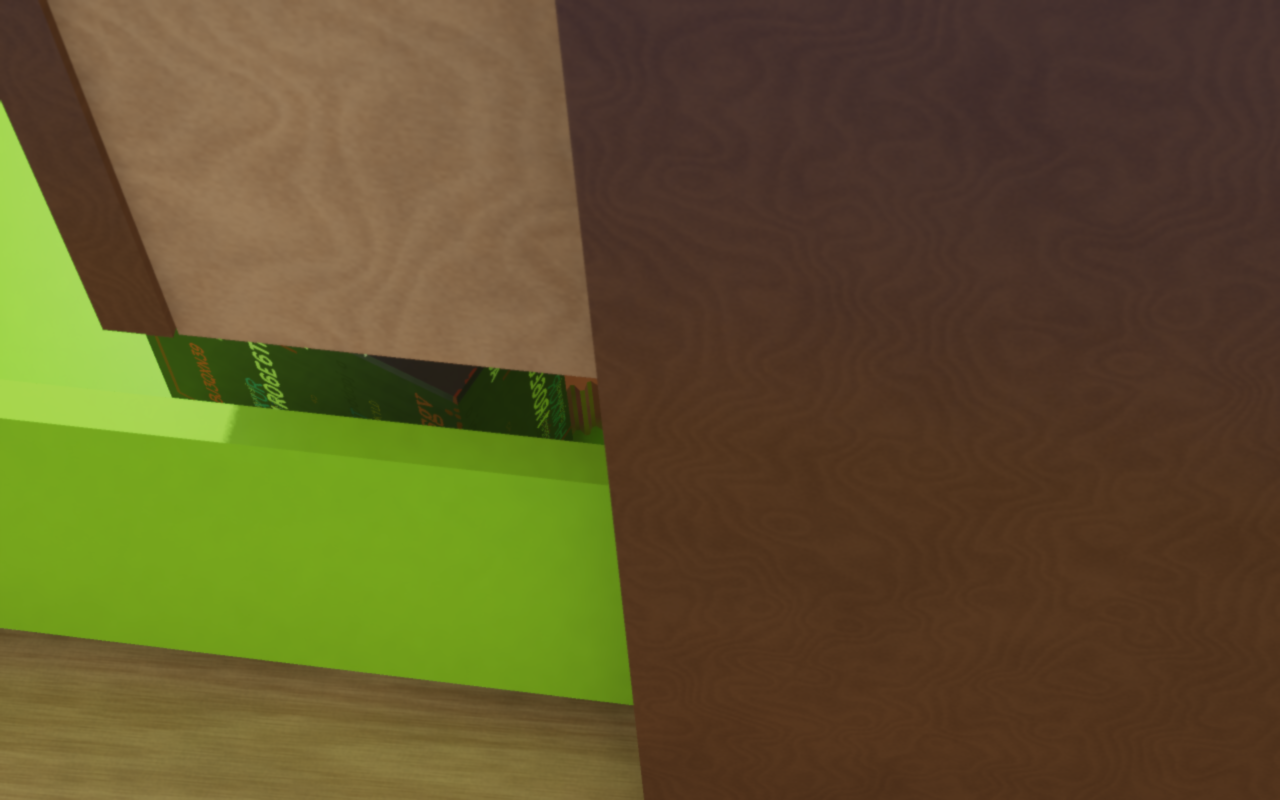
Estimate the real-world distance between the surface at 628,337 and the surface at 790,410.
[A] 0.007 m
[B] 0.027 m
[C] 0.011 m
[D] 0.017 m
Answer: B
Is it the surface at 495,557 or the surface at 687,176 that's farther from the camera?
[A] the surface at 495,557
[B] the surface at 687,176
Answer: A
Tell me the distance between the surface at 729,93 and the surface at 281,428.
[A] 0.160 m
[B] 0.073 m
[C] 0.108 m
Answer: A
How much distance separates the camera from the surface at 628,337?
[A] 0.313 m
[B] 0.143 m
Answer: A
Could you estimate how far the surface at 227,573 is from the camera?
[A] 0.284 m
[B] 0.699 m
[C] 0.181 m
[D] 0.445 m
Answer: D
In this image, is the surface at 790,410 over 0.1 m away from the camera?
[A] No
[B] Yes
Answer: B
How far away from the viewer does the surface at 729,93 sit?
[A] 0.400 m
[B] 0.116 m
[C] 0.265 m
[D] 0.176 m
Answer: C
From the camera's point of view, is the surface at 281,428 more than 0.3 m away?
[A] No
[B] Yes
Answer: B
